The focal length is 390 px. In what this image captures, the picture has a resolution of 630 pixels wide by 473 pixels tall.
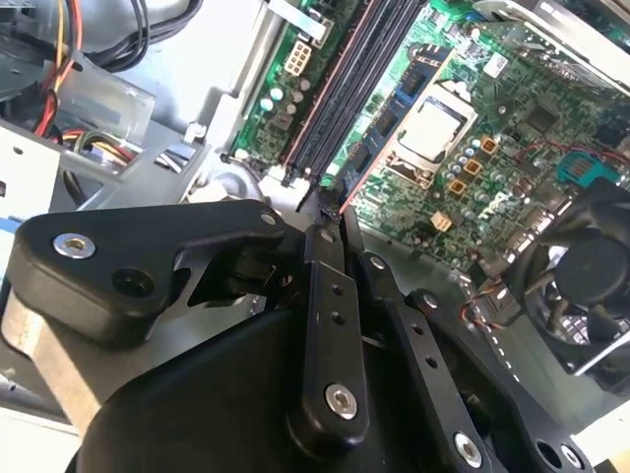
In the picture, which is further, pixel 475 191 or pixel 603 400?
pixel 475 191

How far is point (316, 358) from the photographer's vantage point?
0.069m

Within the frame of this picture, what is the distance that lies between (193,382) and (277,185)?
25.0cm

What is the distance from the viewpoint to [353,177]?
15.4cm

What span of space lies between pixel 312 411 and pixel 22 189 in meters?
0.143

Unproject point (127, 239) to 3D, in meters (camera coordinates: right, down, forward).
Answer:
(-0.037, 0.001, 0.077)

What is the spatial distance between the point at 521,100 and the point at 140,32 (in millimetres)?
255

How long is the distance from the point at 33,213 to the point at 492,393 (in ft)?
0.546

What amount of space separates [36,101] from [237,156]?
12.3 cm

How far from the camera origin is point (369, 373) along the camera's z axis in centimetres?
8.2

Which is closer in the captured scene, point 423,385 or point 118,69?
point 423,385

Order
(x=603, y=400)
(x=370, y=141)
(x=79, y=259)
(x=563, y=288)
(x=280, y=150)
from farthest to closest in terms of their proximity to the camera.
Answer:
(x=280, y=150)
(x=563, y=288)
(x=603, y=400)
(x=370, y=141)
(x=79, y=259)

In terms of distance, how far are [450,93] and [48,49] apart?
0.830ft

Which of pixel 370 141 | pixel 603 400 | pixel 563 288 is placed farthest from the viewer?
pixel 563 288

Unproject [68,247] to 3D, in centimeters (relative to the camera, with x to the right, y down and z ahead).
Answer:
(-4.4, 0.2, 6.8)

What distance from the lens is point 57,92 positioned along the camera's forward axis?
8.62 inches

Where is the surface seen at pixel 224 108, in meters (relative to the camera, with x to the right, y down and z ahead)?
(-0.063, -0.090, 0.276)

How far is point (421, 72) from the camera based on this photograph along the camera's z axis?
0.142 metres

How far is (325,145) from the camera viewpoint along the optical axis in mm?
278

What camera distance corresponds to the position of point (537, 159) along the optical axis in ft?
0.962

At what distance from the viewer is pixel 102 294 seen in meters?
0.064

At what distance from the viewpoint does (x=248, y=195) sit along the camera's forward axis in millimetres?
315
